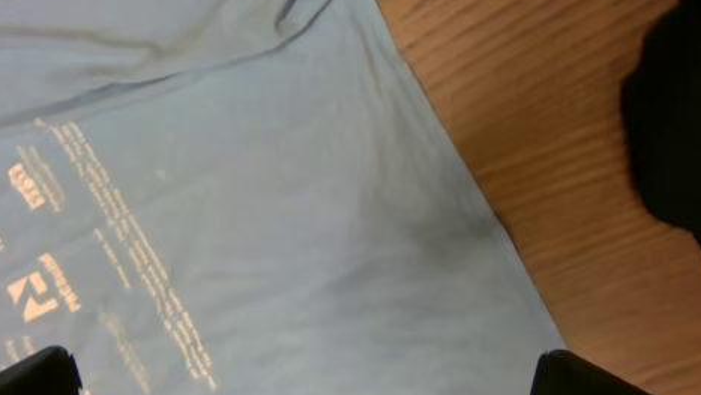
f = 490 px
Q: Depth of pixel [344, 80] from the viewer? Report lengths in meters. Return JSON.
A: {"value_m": 0.33}
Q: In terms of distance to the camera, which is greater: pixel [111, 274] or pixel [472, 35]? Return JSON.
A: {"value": "pixel [111, 274]"}
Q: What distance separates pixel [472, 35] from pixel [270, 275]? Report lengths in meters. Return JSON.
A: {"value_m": 0.22}
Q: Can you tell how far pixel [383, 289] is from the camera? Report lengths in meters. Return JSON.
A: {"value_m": 0.35}
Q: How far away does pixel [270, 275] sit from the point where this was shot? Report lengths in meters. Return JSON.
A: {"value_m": 0.37}
